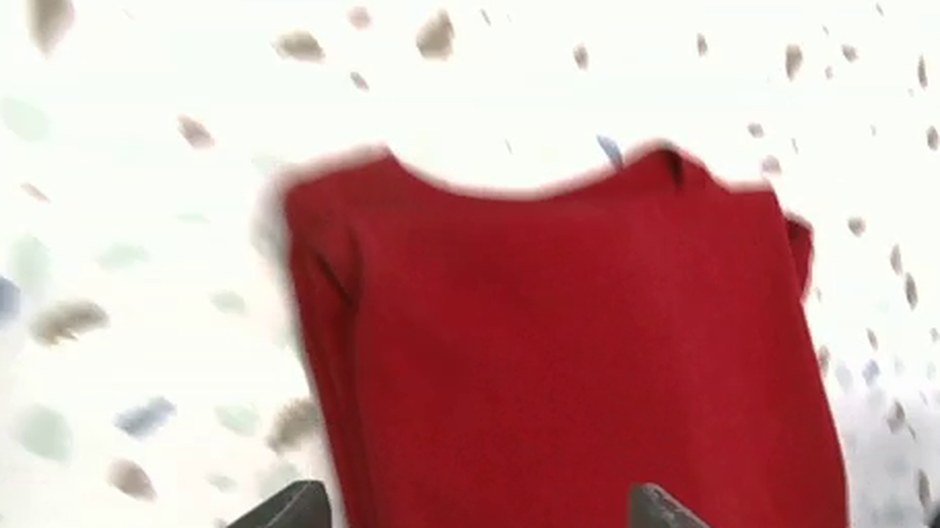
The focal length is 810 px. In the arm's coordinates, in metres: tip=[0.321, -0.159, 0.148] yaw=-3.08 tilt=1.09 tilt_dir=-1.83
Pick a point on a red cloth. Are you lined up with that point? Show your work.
Red cloth: pixel (522, 359)
Where the gripper would land if lowered vertically: (273, 498)
Error right in the picture ≈ 0.086 m
Error up in the picture ≈ 0.051 m
Picture right, in the arm's axes = (cos(yaw), sin(yaw)) = (cos(-3.08), sin(-3.08)) = (-0.998, -0.062)
Picture up, in the arm's axes = (-sin(yaw), cos(yaw)) = (0.062, -0.998)
Move = error right × picture right + error up × picture up = 0.086 × (-0.998, -0.062) + 0.051 × (0.062, -0.998) = (-0.083, -0.056) m
Target = tip + move = (0.321, -0.159) + (-0.083, -0.056) = (0.238, -0.215) m
Distance to move = √((-0.083)² + (-0.056)²) = 0.100 m
Lined up (within 0.02 m)? 0.100 ≥ 0.02, so no
